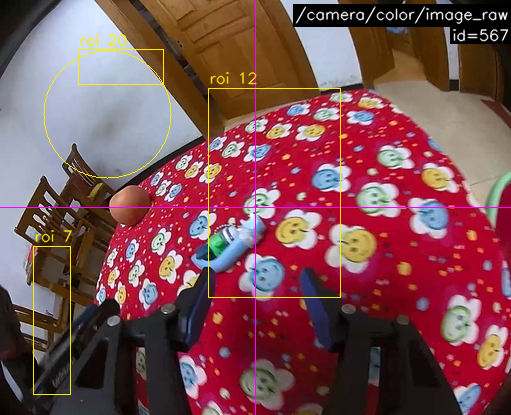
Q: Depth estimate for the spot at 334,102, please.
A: 23.9cm
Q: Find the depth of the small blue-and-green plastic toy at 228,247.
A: 15.8cm
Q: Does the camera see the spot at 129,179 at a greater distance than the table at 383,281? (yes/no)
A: yes
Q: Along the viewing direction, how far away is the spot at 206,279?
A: 10.5cm
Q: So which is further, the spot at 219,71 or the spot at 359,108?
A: the spot at 219,71
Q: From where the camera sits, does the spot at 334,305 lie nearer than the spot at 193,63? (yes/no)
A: yes
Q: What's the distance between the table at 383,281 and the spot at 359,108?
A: 22.9cm
